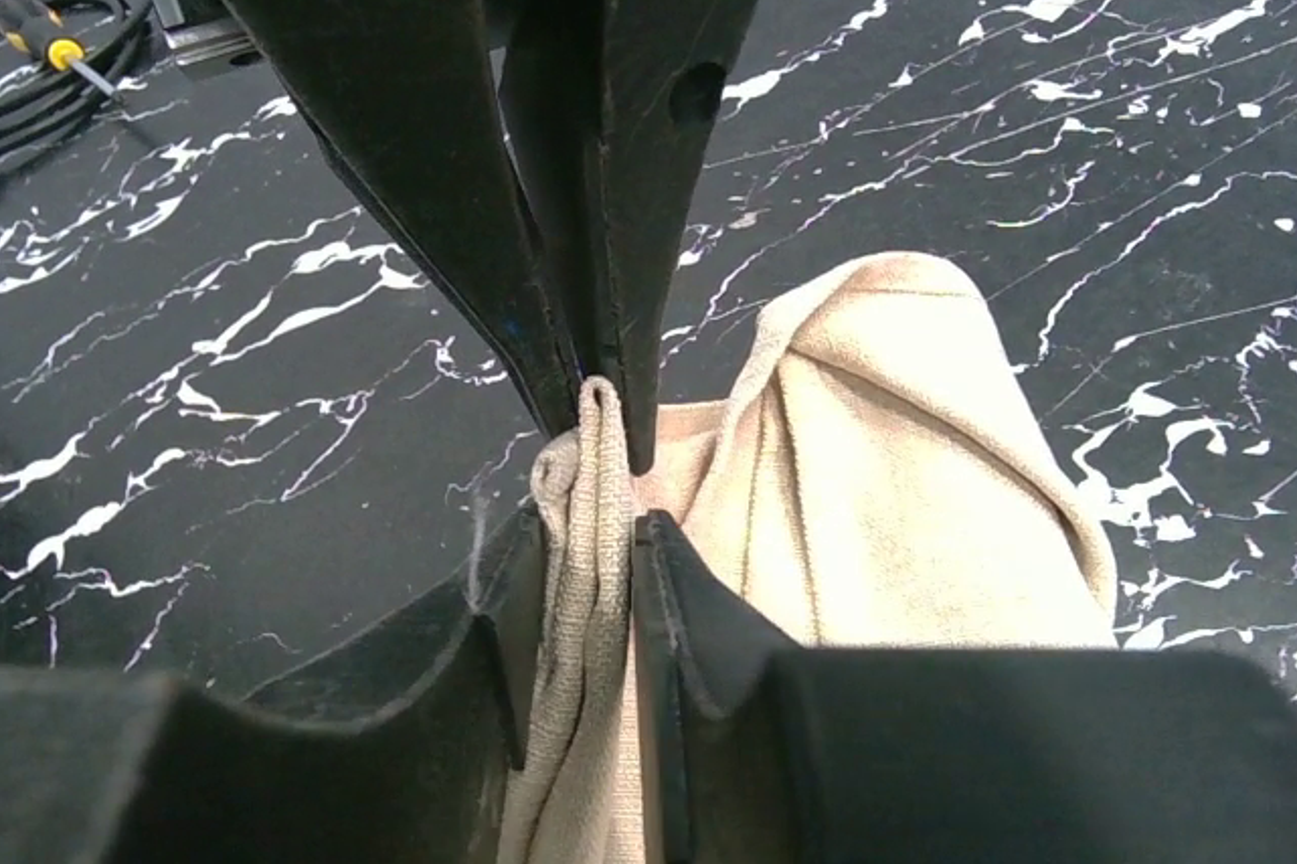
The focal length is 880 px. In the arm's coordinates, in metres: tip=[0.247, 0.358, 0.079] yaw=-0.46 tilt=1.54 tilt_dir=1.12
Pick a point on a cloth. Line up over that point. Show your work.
Cloth: at (869, 494)
Going straight down, the gripper lands at: (582, 527)
Error right in the picture ≈ 0.052 m
Error up in the picture ≈ 0.027 m
Picture right, in the arm's axes = (cos(yaw), sin(yaw)) = (cos(-0.46), sin(-0.46)) = (0.896, -0.444)
Picture up, in the arm's axes = (-sin(yaw), cos(yaw)) = (0.444, 0.896)
Move = error right · picture right + error up · picture up = 0.052 · (0.896, -0.444) + 0.027 · (0.444, 0.896) = (0.059, 0.001) m
Goal = tip + move = (0.247, 0.358) + (0.059, 0.001) = (0.306, 0.359) m
Length of the move = √(0.059² + 0.001²) = 0.059 m
Lined up before moving (within 0.02 m)? 0.059 ≥ 0.02, so no
